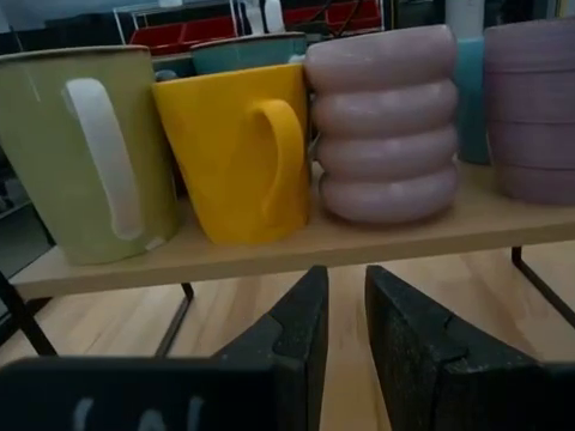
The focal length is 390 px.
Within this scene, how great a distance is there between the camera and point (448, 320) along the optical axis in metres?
0.070

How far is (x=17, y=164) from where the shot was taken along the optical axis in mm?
232

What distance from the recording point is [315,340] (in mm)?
66

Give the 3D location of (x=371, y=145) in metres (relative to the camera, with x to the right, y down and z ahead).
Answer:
(0.046, -0.038, 0.206)

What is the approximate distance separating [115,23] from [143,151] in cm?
457.4

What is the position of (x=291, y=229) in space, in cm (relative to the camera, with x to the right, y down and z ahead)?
(0.3, 0.9, 24.5)

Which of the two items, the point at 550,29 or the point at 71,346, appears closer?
the point at 550,29

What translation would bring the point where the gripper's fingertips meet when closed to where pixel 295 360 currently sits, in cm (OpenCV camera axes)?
(-1.8, 0.1, -5.1)

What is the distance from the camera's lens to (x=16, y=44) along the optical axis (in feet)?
13.597

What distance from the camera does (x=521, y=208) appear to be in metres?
0.228

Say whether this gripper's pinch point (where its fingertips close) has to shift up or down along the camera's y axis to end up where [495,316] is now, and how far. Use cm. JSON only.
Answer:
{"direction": "down", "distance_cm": 7.5}

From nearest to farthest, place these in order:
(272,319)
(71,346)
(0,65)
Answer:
(272,319) → (0,65) → (71,346)

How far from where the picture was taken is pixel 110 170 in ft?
0.691

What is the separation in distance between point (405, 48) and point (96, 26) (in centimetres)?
472.2

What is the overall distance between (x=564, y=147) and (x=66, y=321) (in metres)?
0.485

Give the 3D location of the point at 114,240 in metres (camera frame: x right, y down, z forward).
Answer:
(-0.105, 0.015, 0.246)

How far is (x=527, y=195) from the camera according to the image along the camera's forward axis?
230mm

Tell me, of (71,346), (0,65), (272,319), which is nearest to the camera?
(272,319)

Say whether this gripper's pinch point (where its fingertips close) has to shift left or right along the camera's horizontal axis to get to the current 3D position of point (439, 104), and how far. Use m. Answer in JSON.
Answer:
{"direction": "right", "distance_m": 0.062}

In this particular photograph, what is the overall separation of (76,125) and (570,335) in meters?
0.396

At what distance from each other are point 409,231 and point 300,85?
0.104m

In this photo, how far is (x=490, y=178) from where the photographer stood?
11.06 inches

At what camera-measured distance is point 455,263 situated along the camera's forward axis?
436 millimetres

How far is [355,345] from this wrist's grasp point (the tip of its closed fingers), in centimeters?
25.1

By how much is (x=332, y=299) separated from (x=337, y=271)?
0.193 ft

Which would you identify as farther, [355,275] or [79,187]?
[355,275]

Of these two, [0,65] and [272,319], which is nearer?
[272,319]
